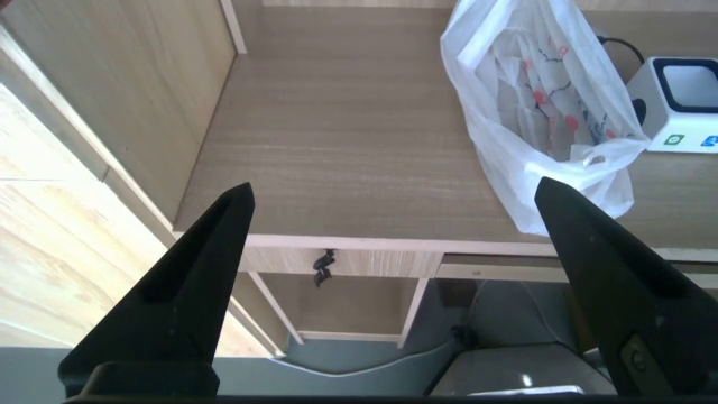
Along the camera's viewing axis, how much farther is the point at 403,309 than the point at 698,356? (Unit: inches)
30.4 in
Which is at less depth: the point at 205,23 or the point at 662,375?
the point at 662,375
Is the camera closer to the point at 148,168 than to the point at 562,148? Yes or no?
yes
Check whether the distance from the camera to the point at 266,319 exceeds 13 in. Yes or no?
yes
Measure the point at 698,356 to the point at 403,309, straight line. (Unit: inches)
31.4 in
